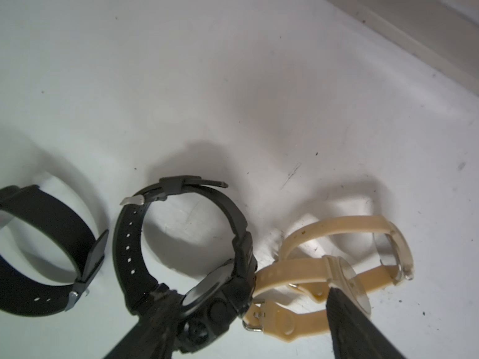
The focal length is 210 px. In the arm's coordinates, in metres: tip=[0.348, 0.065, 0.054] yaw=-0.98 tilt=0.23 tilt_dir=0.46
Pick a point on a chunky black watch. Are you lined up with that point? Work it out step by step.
Chunky black watch: at (196, 312)
Where the gripper would land: (254, 298)
Offset right in the image: about -0.026 m
Offset up in the image: about -0.001 m
Image right, in the arm's axes = (cos(yaw), sin(yaw)) = (cos(-0.98), sin(-0.98)) = (0.557, -0.830)
Image up, in the arm's axes = (-sin(yaw), cos(yaw)) = (0.830, 0.557)
Move = offset right * image right + offset up * image up = -0.026 * (0.557, -0.830) + (-0.001) * (0.830, 0.557) = (-0.015, 0.021) m
Goal = tip + move = (0.348, 0.065) + (-0.015, 0.021) = (0.333, 0.086) m
Length of the move = sqrt((-0.015)^2 + 0.021^2) = 0.026 m
Lined up (within 0.02 m)? 0.026 >= 0.02, so no
